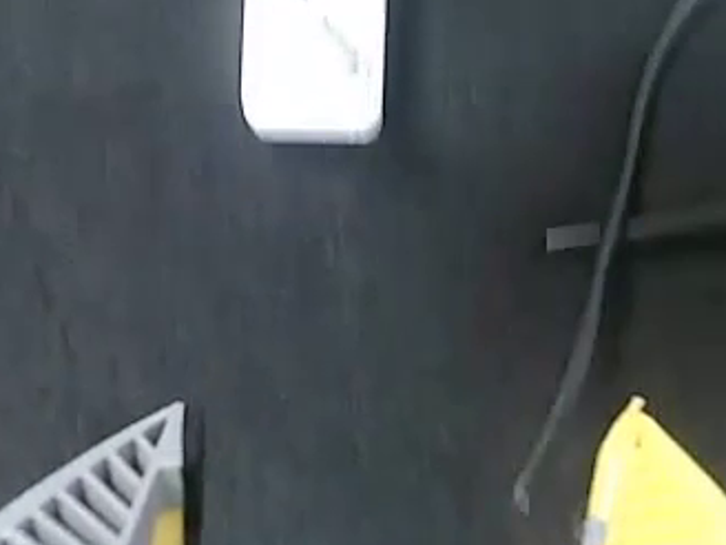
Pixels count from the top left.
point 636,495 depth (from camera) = 11.0 cm
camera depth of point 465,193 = 22.6 cm
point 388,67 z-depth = 22.8 cm
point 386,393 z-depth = 22.3 cm
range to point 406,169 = 22.6 cm
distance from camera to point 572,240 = 22.6 cm
